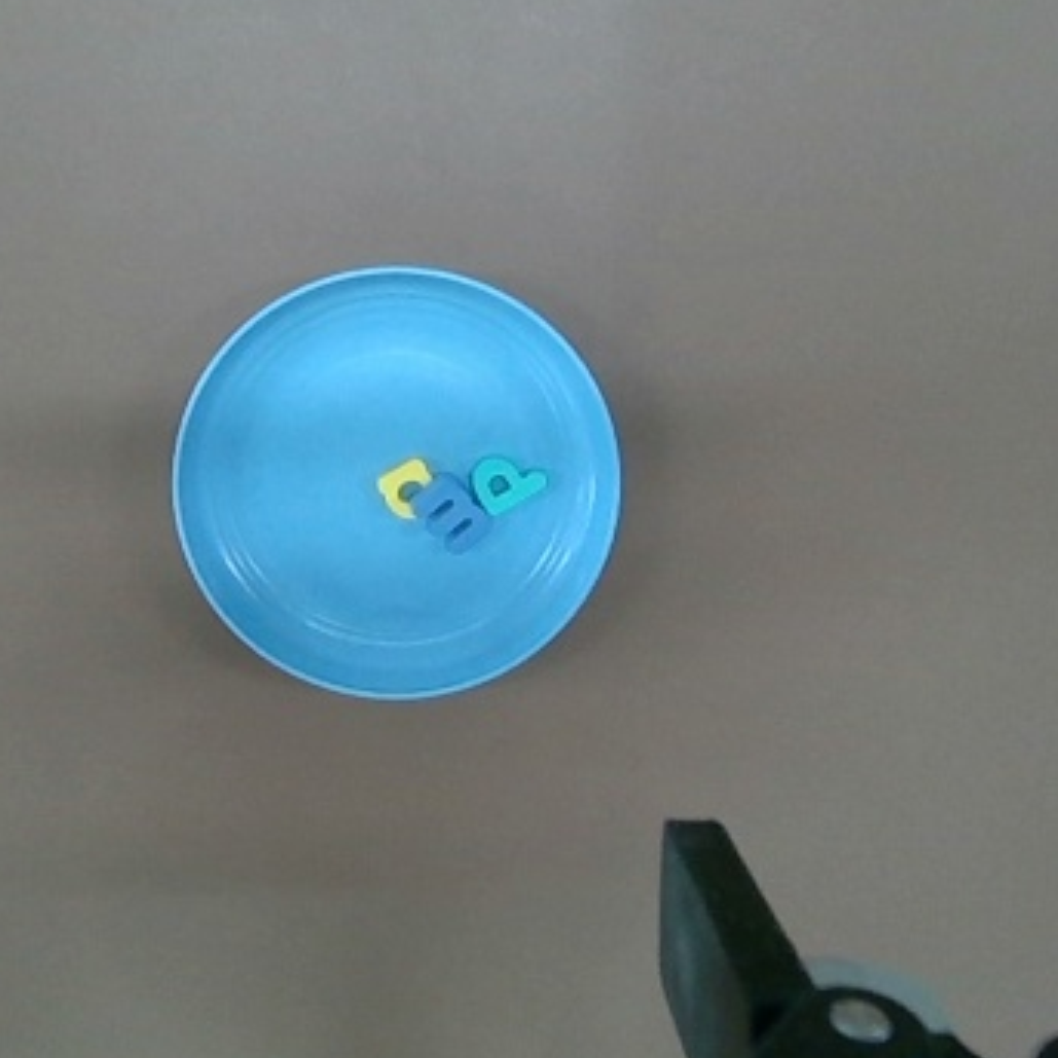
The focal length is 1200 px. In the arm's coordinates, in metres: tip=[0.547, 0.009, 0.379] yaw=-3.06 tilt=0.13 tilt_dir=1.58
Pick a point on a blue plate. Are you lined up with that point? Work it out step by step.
Blue plate: at (374, 368)
Where the gripper would land: (373, 353)
Offset right in the image ~ 0.001 m
Offset up in the image ~ -0.006 m
Image right, in the arm's axes = (cos(yaw), sin(yaw)) = (cos(-3.06), sin(-3.06)) = (-0.997, -0.082)
Image up, in the arm's axes = (-sin(yaw), cos(yaw)) = (0.082, -0.997)
Move = offset right * image right + offset up * image up = 0.001 * (-0.997, -0.082) + (-0.006) * (0.082, -0.997) = (-0.001, 0.006) m
Target = tip + move = (0.547, 0.009) + (-0.001, 0.006) = (0.546, 0.015) m
Length of the move = sqrt((-0.001)**2 + 0.006**2) = 0.006 m
Lined up (within 0.02 m)? 0.006 < 0.02, so yes
